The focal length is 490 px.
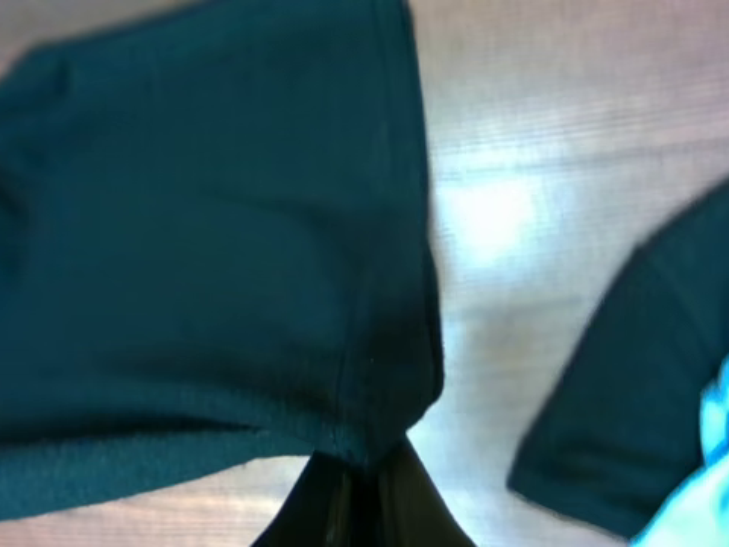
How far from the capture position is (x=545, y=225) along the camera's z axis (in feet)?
1.02

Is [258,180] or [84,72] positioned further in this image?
[84,72]

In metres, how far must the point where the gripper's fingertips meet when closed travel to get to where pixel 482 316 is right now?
0.24

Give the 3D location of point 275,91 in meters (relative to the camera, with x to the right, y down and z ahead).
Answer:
(-0.062, -0.126, 0.342)

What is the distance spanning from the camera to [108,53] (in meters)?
0.36

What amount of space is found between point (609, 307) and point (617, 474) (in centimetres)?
10.1

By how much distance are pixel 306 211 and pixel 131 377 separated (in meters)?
0.16

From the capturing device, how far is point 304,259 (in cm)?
33.0

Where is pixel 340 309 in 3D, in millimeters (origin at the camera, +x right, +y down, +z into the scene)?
(-15, 24, 327)

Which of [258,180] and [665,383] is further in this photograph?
[258,180]

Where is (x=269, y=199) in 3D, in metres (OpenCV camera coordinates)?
(-0.065, -0.050, 0.337)

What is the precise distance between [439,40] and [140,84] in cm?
21.7

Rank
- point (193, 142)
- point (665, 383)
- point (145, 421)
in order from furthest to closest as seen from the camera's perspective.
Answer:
point (193, 142) > point (145, 421) > point (665, 383)

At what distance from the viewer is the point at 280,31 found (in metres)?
0.34

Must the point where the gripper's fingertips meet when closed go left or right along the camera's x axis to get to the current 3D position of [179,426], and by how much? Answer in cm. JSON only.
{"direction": "left", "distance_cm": 12.1}

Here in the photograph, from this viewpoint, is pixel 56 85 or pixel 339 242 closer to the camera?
pixel 339 242

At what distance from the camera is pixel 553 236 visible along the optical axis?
0.31 meters

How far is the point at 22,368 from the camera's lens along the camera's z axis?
34.5 centimetres

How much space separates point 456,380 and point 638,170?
0.567ft

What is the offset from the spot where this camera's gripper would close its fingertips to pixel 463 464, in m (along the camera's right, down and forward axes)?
(0.065, 0.090, 0.226)

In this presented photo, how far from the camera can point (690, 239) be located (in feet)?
0.93

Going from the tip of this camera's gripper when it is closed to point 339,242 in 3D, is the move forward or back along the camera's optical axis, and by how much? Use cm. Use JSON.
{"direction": "forward", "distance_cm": 23.7}

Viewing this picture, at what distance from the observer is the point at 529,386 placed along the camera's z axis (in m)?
0.31

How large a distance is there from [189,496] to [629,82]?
415 millimetres

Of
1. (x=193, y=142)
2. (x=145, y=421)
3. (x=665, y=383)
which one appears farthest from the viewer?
(x=193, y=142)

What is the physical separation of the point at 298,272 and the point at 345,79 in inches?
5.35

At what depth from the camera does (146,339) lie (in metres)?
0.34
